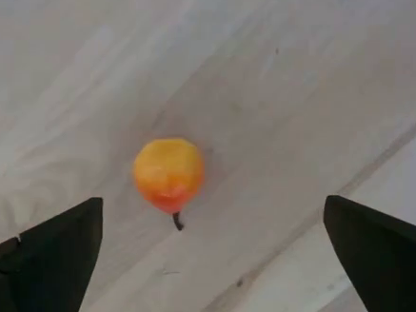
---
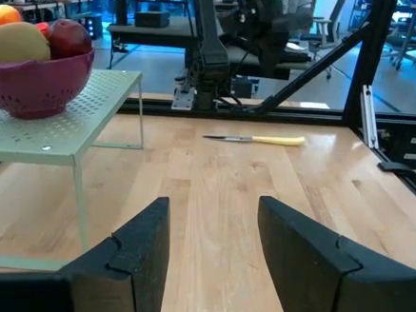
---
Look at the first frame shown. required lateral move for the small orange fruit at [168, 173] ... left
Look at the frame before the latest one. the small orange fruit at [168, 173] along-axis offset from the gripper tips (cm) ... 2
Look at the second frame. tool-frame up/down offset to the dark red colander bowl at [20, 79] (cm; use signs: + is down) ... -2
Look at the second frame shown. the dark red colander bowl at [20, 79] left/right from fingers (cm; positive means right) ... -16
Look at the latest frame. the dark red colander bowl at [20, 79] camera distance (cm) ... 29
